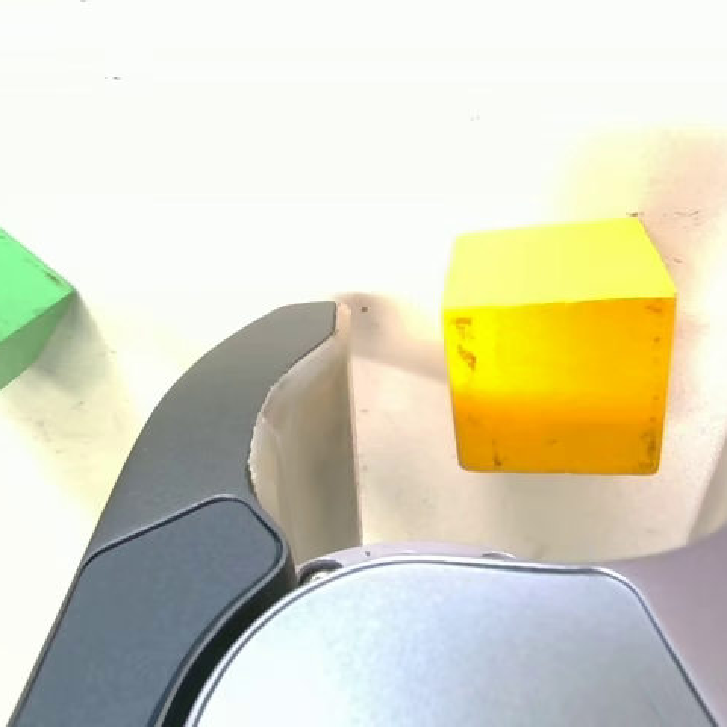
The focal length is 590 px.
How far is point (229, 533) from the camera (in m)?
0.071
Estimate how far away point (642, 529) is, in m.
0.176
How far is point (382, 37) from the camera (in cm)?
12.4
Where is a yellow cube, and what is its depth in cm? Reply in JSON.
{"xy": [561, 311], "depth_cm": 10.5}
